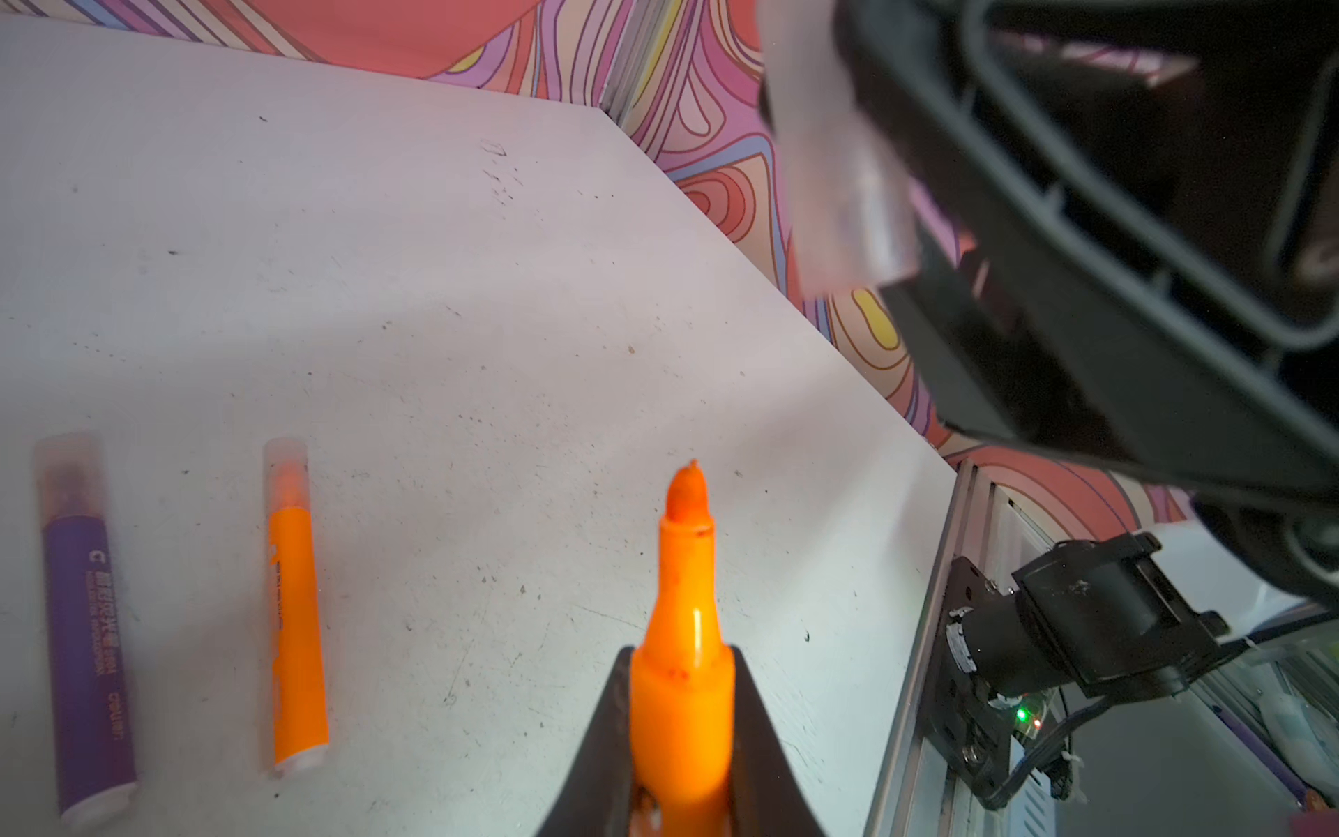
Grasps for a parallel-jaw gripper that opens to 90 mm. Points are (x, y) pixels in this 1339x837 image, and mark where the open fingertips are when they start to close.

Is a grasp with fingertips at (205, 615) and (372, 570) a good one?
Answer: Yes

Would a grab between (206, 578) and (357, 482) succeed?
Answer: No

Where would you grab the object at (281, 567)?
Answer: [[223, 598], [358, 571]]

